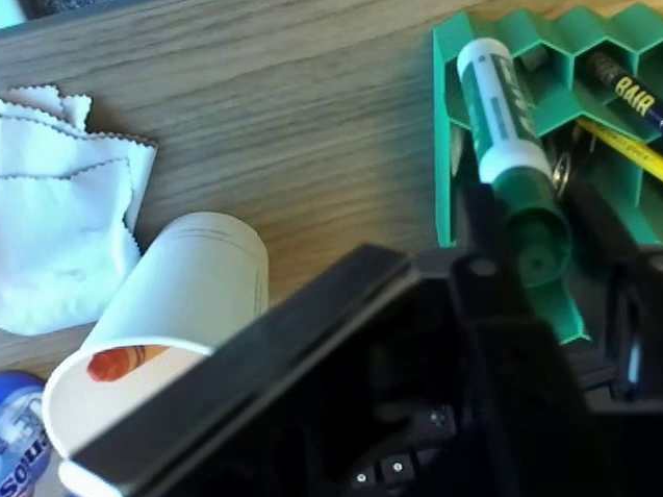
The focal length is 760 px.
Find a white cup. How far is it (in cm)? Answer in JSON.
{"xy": [192, 294], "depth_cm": 30.3}
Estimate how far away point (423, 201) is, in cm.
37.2
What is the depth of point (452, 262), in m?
0.128
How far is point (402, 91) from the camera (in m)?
0.344
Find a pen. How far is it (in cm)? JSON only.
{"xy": [613, 75], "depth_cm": 29.5}
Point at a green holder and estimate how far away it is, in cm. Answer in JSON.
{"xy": [636, 35], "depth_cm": 29.9}
